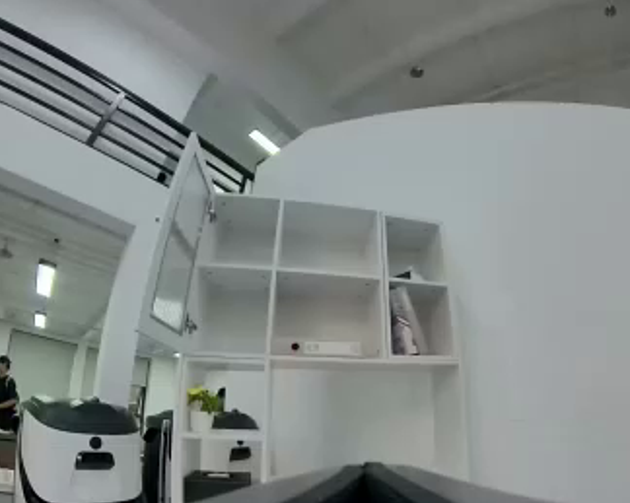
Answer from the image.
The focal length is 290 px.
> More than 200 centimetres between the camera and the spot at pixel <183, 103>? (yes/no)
Yes
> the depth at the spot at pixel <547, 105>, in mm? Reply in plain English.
The spot at pixel <547, 105> is at a depth of 1421 millimetres.
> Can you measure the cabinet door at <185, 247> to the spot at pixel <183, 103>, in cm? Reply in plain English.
The actual distance between the cabinet door at <185, 247> and the spot at pixel <183, 103> is close to 313.1 centimetres.
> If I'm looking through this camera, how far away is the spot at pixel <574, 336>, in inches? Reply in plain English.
Measured from the camera, the spot at pixel <574, 336> is 33.7 inches away.
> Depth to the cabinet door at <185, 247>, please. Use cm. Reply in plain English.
Measured from the camera, the cabinet door at <185, 247> is 93.5 centimetres away.
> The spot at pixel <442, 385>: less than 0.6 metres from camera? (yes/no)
No
